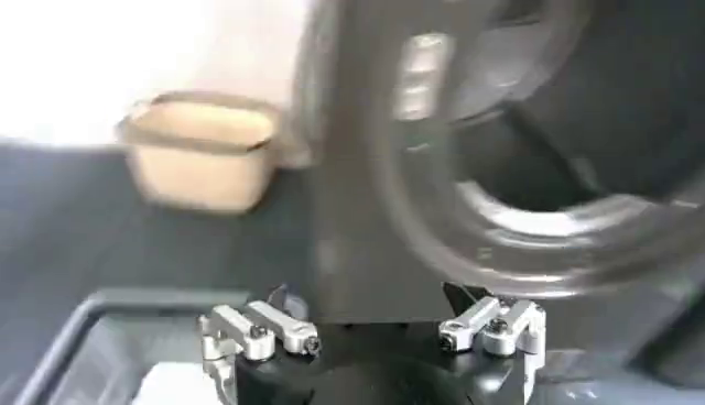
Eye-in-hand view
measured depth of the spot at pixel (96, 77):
40.0 inches
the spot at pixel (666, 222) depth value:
19.5 inches
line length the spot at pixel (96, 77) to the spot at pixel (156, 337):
34.1 inches
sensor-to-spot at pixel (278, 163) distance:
45.4 inches
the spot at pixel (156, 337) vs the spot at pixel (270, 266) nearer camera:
The spot at pixel (156, 337)
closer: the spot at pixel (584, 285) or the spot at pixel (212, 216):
The spot at pixel (584, 285)
